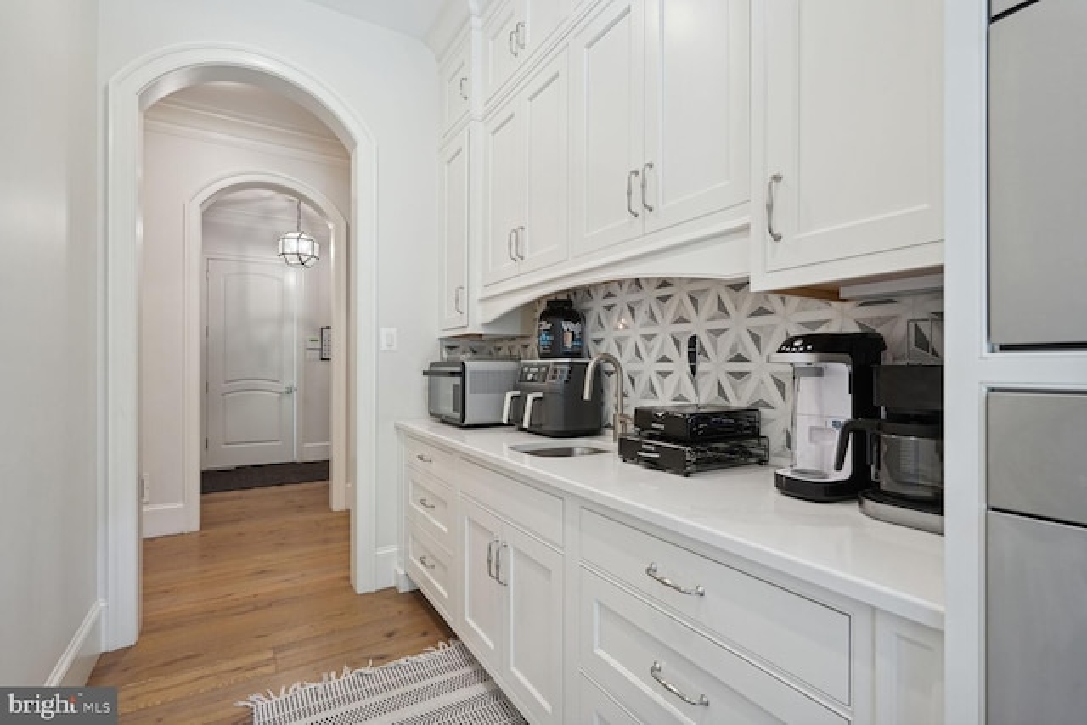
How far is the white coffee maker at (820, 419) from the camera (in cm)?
113.8
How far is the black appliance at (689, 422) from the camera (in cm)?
144.6
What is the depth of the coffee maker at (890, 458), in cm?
95.2
